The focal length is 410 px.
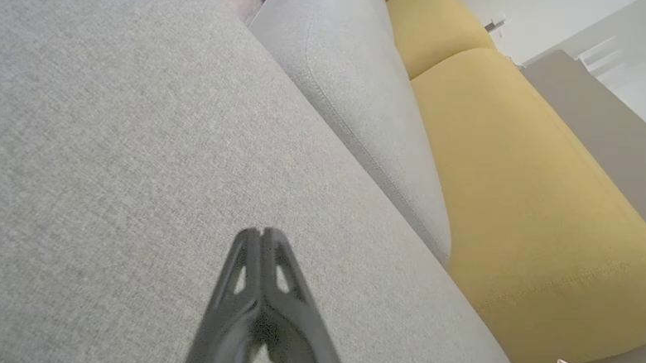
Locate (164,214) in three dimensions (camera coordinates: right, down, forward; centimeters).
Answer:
(-7.4, 1.5, 18.0)

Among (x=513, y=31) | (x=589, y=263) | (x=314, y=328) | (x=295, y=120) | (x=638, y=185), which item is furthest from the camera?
(x=513, y=31)

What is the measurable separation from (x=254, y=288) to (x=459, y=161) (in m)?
1.19

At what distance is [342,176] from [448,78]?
1336mm

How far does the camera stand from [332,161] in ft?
1.29

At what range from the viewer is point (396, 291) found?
0.36m

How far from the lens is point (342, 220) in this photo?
1.113ft

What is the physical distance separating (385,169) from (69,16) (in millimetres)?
614

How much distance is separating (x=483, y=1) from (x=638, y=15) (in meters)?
1.05

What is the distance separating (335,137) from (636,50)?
6.580 feet

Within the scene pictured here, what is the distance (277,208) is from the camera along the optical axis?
10.32 inches

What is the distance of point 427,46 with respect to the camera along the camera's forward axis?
186.1 centimetres

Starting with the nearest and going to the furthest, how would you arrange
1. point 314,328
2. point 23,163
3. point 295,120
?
point 314,328
point 23,163
point 295,120

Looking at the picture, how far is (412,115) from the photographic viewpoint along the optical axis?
103.7cm

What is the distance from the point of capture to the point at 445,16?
199.5cm

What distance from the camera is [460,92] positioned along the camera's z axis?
1.47 meters

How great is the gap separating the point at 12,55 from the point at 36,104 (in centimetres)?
2.4

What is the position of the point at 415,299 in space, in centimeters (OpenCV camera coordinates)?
(8.5, 11.1, 39.0)

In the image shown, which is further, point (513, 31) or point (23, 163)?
point (513, 31)

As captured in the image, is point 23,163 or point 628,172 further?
point 628,172

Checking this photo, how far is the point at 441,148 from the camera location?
1.30 meters

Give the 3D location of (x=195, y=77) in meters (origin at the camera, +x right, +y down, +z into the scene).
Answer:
(-0.082, -0.068, 0.257)

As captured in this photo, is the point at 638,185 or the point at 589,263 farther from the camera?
the point at 638,185
